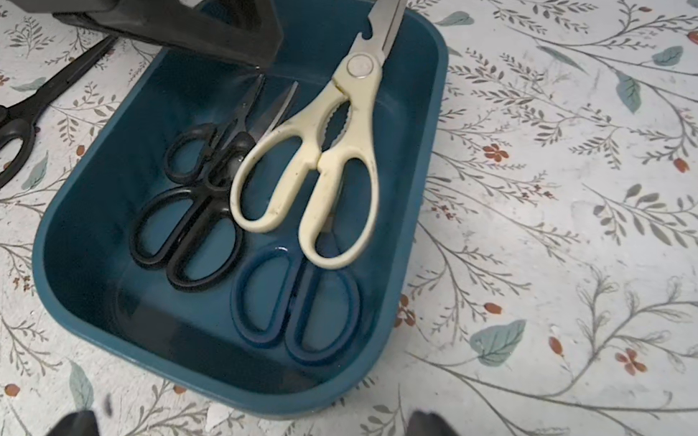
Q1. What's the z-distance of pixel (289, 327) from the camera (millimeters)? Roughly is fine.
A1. ~255 mm

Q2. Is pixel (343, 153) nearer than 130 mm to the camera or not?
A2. no

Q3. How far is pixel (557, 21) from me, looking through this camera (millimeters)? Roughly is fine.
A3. ~420 mm

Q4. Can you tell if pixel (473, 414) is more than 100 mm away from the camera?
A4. yes

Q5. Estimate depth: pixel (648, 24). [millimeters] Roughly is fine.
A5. ~422 mm

